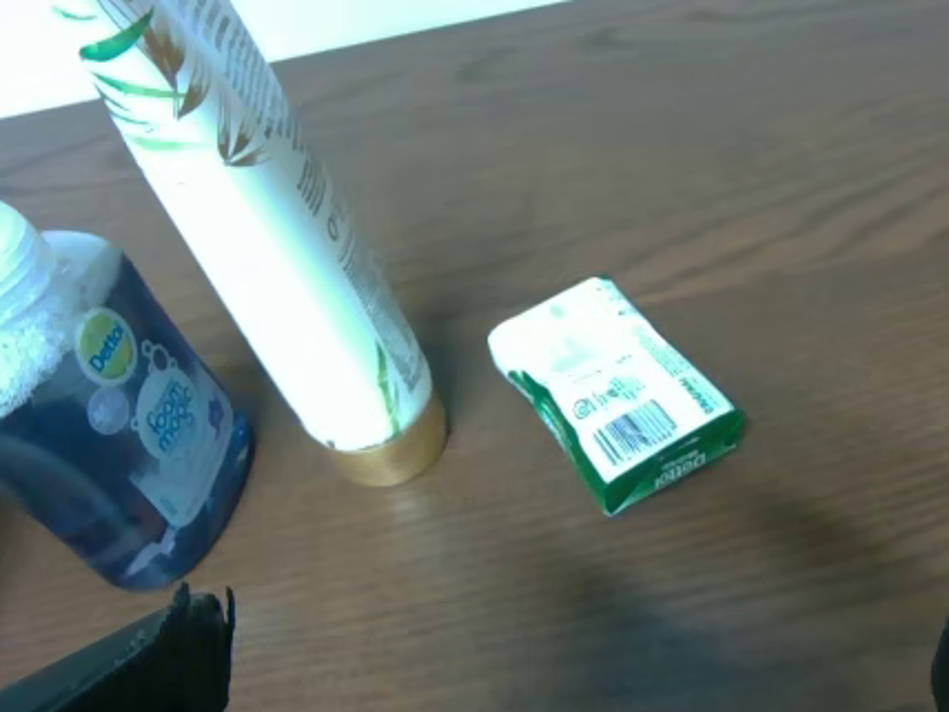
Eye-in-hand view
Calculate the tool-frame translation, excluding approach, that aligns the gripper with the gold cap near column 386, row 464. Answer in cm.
left by 7.0 centimeters, then down by 5.8 centimeters
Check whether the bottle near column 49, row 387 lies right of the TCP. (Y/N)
N
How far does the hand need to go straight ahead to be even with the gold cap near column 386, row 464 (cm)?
15.3 centimeters
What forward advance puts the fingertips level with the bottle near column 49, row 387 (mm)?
108 millimeters
